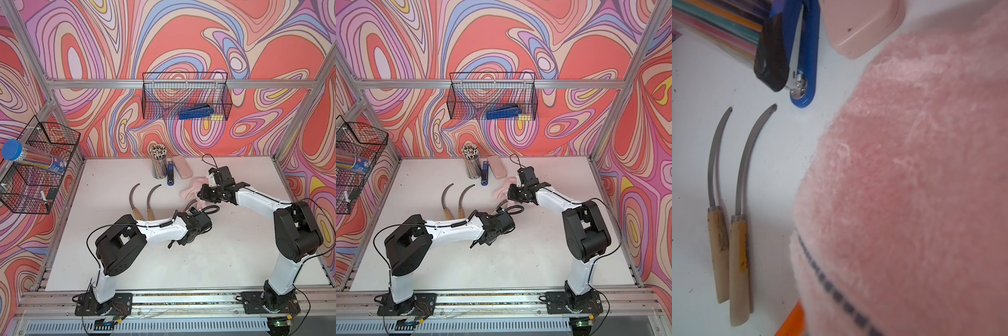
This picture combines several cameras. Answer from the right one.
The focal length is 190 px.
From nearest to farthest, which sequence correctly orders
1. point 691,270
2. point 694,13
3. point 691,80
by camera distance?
point 694,13 < point 691,270 < point 691,80

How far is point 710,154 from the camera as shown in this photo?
36.8cm

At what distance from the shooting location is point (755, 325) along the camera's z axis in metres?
0.28

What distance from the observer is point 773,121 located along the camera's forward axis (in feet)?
0.90

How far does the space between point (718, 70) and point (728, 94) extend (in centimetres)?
6.7

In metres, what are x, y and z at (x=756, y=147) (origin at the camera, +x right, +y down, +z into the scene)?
(-0.125, -0.029, 0.295)

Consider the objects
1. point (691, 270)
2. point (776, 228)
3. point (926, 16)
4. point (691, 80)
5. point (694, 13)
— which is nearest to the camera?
point (926, 16)

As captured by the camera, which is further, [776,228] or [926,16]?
[776,228]

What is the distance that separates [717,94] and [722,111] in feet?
0.13

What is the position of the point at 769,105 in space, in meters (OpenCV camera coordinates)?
(-0.101, -0.084, 0.281)

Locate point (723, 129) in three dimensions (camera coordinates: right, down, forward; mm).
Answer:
(-207, -64, 354)

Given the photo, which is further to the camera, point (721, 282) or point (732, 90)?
point (732, 90)

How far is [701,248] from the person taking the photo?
1.240 ft

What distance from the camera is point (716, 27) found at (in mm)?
201

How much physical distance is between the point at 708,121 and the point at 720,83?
72mm

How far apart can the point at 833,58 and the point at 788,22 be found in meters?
0.06

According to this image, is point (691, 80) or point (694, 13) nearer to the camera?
point (694, 13)

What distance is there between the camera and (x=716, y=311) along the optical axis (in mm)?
340

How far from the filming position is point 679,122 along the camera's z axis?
471 mm

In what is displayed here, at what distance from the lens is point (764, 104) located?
0.29 metres

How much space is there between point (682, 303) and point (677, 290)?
1.28 inches

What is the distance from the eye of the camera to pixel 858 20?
0.541ft

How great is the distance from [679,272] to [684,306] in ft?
0.21
